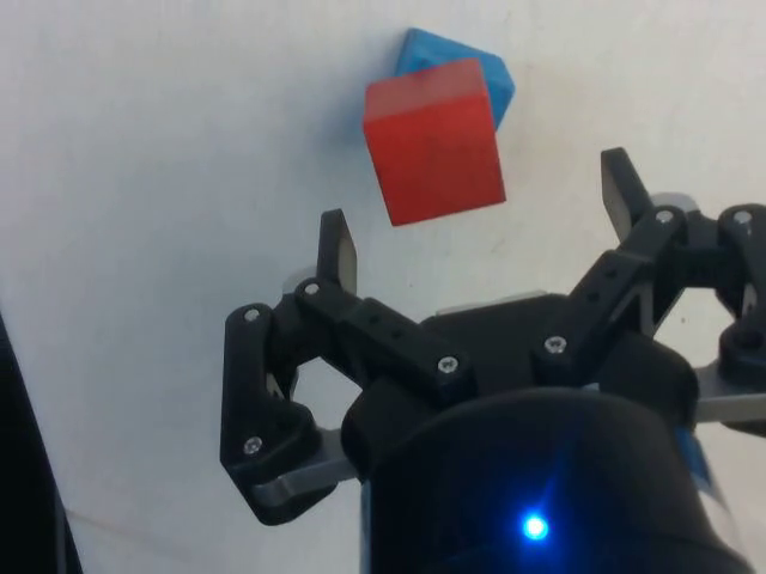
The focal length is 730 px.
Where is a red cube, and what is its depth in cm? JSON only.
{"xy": [429, 128], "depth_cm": 28.1}
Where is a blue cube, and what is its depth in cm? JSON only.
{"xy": [424, 50], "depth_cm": 32.6}
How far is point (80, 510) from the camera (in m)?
0.558
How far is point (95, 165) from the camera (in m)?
0.403
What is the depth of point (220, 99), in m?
0.380
